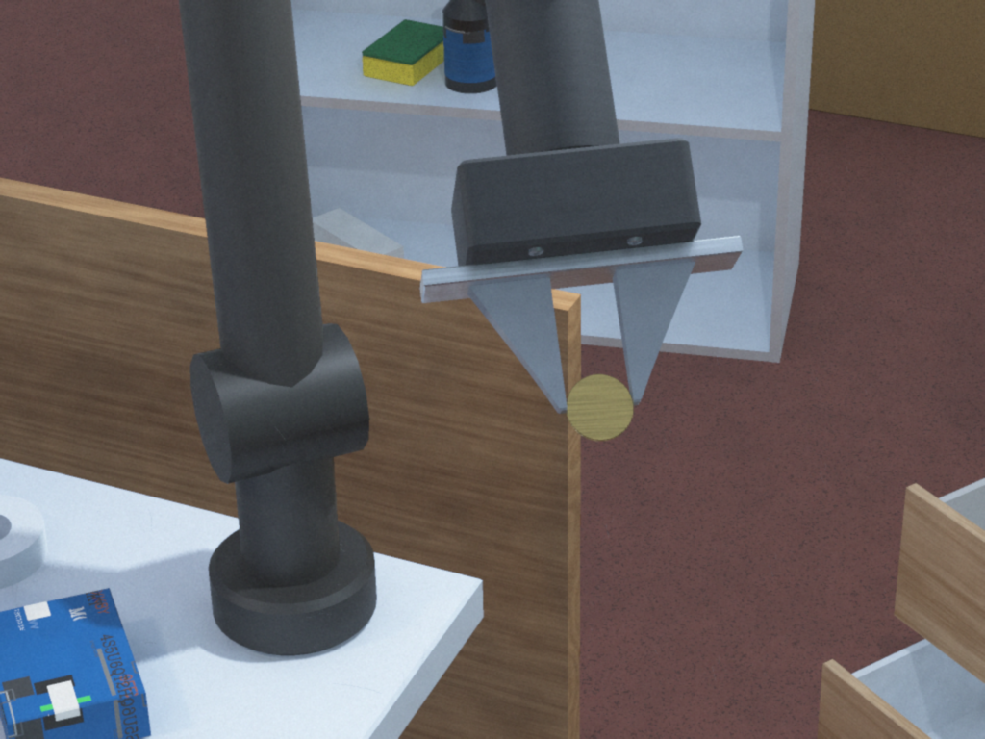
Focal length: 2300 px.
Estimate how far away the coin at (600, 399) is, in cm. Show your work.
Actual size ~ 2.3 cm
Edge pixels: (600, 374), (600, 441)
Size in pixels = 441 - 374 = 67 px
Distance from the camera = focal length * actual size / size in pixels = 2300 * 2.3 / 67 = 79.0 cm
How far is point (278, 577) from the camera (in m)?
1.228
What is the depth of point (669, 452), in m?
2.742
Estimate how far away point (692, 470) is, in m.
2.710
